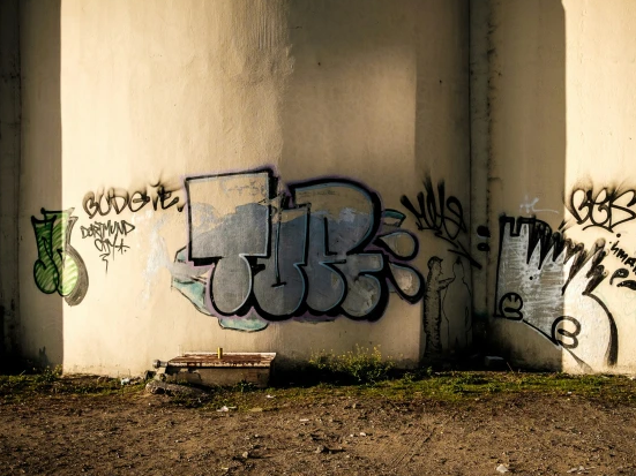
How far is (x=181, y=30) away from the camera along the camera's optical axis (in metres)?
8.88

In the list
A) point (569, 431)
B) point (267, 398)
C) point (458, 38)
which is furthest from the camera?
point (458, 38)

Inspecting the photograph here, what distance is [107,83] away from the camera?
9312mm

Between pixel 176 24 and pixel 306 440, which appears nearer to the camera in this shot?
pixel 306 440

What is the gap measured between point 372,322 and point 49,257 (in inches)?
185

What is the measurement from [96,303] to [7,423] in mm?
2556

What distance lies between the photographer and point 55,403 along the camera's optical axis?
7908 millimetres

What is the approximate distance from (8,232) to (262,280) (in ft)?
14.0

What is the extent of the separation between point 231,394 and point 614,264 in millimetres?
4807

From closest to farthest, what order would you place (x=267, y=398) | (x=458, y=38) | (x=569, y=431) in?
1. (x=569, y=431)
2. (x=267, y=398)
3. (x=458, y=38)

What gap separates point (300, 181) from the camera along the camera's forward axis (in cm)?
862

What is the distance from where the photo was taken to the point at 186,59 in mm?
8845

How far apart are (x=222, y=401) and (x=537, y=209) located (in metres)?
4.64

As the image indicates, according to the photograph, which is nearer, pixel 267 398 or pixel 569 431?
pixel 569 431

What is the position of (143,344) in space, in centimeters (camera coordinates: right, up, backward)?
(-223, -137, -901)

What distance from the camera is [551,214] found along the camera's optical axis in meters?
8.75

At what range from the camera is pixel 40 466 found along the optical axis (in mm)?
5597

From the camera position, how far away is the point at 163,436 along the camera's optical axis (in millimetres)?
6366

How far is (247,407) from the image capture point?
24.1 feet

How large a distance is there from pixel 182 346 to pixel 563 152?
542cm

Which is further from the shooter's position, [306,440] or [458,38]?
[458,38]

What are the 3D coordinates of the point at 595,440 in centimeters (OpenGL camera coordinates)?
(236, -173, -574)

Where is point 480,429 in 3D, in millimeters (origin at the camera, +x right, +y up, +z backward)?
(1491, -1756, -6240)
